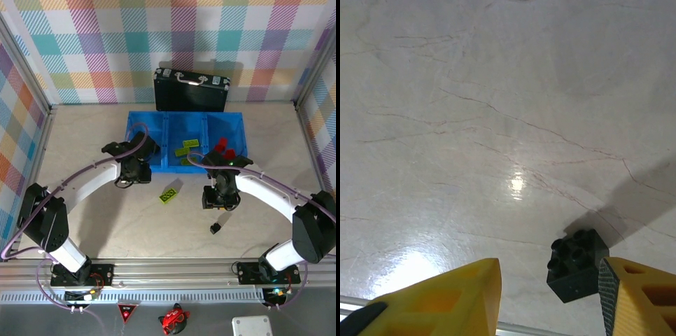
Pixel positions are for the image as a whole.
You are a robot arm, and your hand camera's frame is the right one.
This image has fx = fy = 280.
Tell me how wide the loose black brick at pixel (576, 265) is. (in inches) roughly 1.5 in
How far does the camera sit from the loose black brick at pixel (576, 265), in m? That's 0.153 m.
